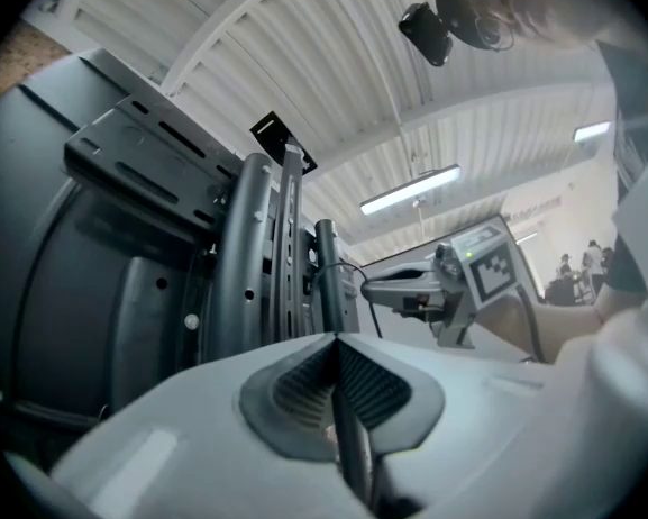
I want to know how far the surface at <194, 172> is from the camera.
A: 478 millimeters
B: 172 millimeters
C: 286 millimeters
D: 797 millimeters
B

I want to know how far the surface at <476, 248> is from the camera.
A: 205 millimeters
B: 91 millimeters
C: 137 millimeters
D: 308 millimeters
C

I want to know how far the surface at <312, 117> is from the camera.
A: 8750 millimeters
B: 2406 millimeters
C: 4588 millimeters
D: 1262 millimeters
D

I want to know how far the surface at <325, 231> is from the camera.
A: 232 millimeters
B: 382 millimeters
B

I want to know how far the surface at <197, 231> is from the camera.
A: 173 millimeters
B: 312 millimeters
A

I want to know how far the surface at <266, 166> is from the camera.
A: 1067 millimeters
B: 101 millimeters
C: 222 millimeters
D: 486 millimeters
C

